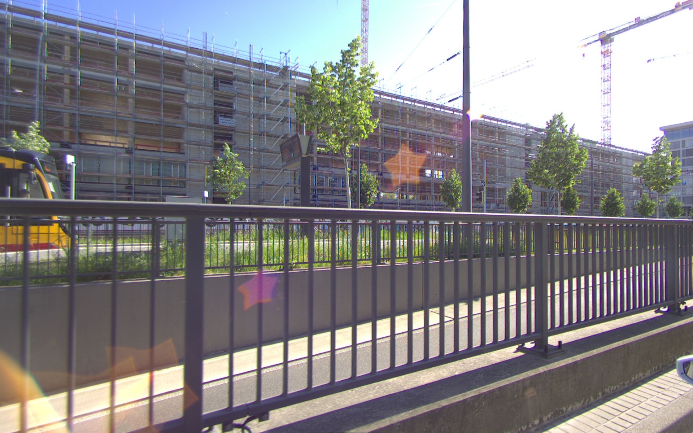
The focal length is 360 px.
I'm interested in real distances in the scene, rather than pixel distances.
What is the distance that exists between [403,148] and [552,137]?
42.9 metres

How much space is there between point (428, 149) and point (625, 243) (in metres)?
58.2

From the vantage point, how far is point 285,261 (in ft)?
25.4

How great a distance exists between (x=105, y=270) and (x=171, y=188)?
37198 mm

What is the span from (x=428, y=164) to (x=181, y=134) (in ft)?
140

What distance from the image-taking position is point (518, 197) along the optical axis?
38.0 meters

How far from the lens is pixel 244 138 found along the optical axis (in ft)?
144

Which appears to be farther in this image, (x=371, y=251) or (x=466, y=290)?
(x=466, y=290)

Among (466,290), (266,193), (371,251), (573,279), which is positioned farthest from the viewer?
(266,193)

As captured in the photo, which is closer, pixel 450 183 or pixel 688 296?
pixel 688 296

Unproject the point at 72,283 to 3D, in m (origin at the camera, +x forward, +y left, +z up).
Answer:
(5.71, 4.44, -0.99)

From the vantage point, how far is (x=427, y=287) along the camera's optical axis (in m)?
9.40

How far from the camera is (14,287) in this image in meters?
5.37

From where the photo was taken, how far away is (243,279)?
704 cm

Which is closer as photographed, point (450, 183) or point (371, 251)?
point (371, 251)

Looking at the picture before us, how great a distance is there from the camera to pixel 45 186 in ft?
35.0

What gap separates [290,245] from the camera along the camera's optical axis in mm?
9313

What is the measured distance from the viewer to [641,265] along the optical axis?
360 centimetres

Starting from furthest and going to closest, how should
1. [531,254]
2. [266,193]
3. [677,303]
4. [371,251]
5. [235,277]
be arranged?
[266,193] → [235,277] → [677,303] → [531,254] → [371,251]

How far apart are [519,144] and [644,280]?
73793 millimetres

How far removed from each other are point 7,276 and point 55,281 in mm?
600

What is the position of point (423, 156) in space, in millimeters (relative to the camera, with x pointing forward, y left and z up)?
(58866, -12326, 10020)

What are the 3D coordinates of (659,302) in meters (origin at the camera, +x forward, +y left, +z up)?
(3.78, -3.30, -0.85)
